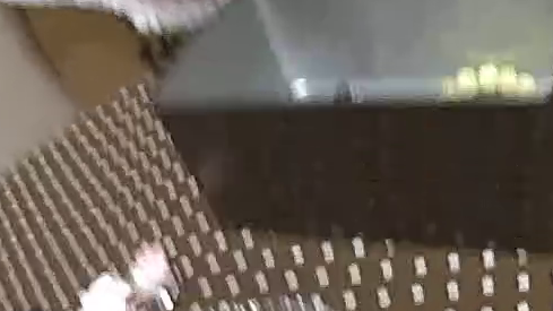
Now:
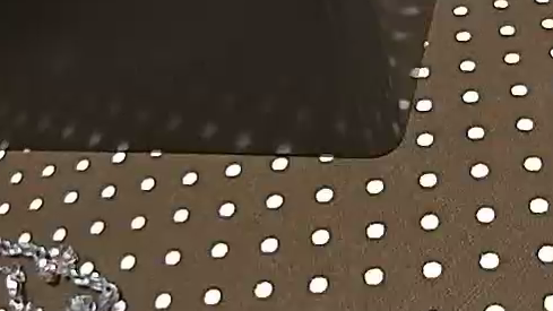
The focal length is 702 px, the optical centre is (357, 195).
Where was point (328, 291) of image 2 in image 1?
out of view
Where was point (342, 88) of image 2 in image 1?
[542, 210]
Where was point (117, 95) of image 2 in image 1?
[370, 203]
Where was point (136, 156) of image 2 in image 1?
[373, 247]
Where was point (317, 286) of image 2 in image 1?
out of view
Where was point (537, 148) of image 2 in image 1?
out of view
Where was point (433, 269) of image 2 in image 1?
out of view
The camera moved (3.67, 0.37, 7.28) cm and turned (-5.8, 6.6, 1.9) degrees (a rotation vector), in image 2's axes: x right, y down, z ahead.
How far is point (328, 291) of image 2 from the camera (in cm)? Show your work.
Same point in image 1: out of view, so can't triangulate
Estimated depth ≈ 14.6 cm
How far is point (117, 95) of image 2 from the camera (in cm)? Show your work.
Same point in image 1: (370, 203)
Lens distortion: too large to triangulate
Estimated depth ≈ 16.8 cm
